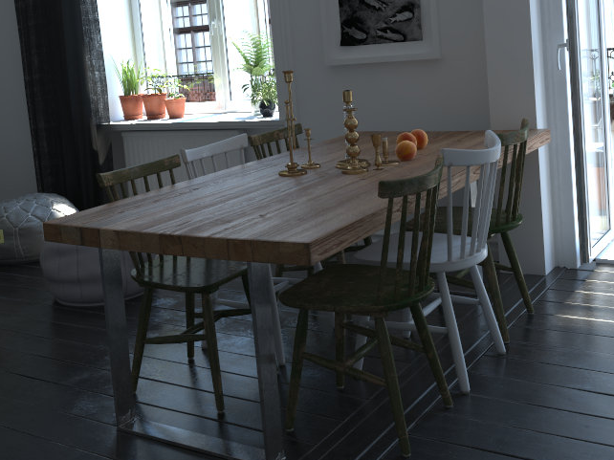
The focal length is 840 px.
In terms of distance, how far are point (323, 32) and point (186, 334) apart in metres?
2.26

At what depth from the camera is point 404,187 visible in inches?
95.9

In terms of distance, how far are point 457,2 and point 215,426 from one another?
8.36 feet

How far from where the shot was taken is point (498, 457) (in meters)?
2.57

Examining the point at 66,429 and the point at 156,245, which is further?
the point at 66,429

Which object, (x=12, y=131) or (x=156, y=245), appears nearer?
(x=156, y=245)

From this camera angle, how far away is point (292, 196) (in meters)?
2.87

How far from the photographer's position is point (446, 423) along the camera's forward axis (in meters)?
2.80

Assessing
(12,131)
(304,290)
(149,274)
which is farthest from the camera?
(12,131)

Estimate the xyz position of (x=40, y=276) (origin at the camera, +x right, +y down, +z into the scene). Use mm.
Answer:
(-1544, 274, 4866)

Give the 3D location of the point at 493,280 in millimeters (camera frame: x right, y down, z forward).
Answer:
(721, 190, 3409)

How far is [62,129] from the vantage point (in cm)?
579

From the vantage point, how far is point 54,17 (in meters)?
5.62

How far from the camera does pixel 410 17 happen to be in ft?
14.6

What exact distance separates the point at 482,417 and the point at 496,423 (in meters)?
0.06

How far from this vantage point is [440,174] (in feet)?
8.65

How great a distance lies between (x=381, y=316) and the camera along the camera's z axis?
259 cm

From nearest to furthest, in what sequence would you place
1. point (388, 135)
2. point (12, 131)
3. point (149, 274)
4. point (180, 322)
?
1. point (149, 274)
2. point (180, 322)
3. point (388, 135)
4. point (12, 131)

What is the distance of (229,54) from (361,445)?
3603 mm

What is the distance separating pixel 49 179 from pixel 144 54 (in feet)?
3.76

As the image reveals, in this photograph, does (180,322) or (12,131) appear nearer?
(180,322)

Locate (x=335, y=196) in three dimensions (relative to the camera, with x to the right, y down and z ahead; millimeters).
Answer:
(92, -112, 2801)

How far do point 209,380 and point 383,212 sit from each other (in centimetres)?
109
